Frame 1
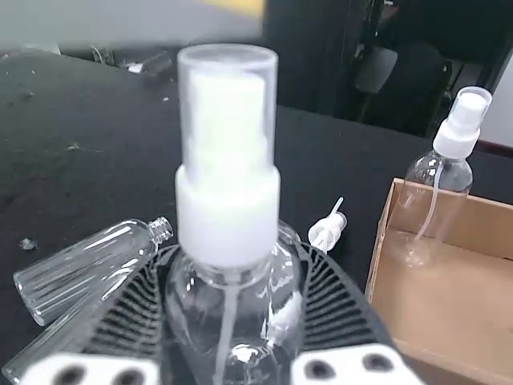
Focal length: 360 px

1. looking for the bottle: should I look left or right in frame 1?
Right.
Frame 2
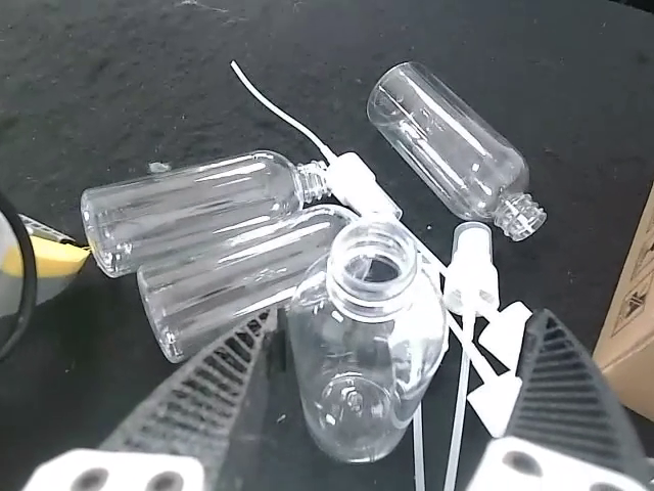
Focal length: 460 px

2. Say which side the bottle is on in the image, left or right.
Right.
